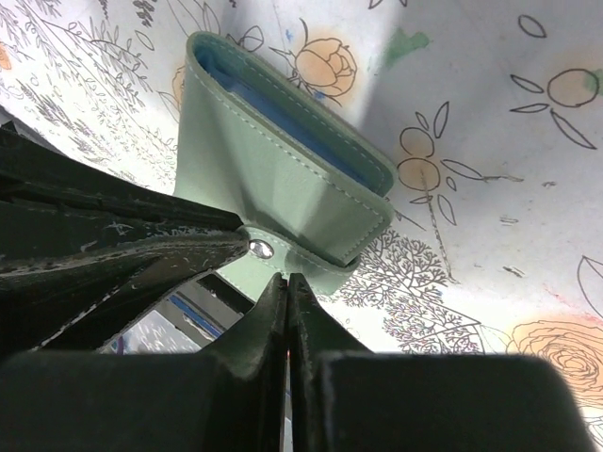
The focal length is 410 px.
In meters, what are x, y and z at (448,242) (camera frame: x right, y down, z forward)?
(0.045, 0.005, 0.124)

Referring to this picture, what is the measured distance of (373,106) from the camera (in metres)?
0.110

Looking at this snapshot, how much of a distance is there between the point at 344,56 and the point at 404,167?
0.034 metres

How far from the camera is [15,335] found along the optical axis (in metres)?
0.106

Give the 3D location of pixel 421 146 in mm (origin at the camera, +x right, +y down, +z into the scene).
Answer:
(32, -21, 109)

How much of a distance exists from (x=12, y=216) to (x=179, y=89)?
88mm

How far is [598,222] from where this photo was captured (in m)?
0.094

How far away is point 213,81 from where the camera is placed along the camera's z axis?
11.8cm

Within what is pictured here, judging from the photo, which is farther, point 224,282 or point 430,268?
point 224,282

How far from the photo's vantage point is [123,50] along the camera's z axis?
0.158 meters

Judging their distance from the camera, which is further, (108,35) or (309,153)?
(108,35)

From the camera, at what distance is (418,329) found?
0.528 feet

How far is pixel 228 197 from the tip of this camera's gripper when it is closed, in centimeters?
3.8

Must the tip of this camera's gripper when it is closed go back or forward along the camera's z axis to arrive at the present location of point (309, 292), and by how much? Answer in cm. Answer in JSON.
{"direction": "back", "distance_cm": 2.7}

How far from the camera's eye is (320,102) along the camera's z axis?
11.9cm

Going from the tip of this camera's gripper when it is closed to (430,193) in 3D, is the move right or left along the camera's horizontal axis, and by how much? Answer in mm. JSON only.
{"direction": "right", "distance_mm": 41}

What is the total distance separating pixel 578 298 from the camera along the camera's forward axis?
11.0 cm

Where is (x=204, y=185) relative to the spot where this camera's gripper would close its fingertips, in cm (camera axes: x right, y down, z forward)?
(-3.2, -3.6, 0.6)

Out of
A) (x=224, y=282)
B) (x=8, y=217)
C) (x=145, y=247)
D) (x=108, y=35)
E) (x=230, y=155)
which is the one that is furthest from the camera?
(x=224, y=282)

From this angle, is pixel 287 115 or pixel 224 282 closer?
pixel 287 115

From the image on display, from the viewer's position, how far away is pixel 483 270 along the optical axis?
0.405 feet

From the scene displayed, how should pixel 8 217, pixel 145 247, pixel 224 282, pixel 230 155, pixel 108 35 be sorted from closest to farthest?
pixel 8 217, pixel 145 247, pixel 230 155, pixel 108 35, pixel 224 282

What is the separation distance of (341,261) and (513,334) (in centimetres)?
6.0

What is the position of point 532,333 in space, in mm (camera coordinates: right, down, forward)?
(72, 34, 128)

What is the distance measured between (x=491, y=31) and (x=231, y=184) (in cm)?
9.0

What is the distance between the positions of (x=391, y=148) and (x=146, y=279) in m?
0.084

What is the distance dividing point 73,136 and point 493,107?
0.238m
